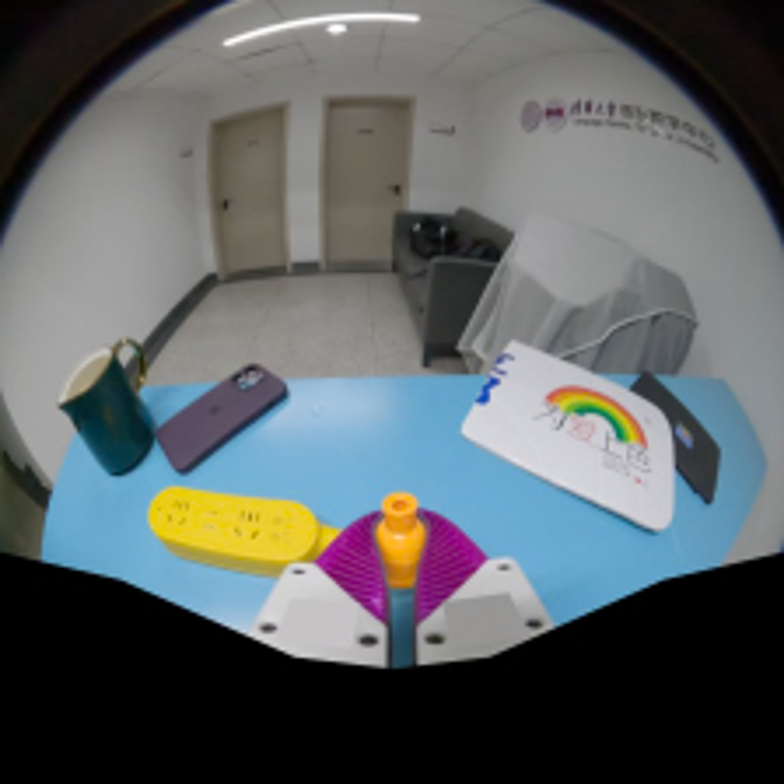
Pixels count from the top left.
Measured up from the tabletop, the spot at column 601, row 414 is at 2 cm.
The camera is 24 cm above the tabletop.
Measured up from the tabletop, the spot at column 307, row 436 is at 0 cm.
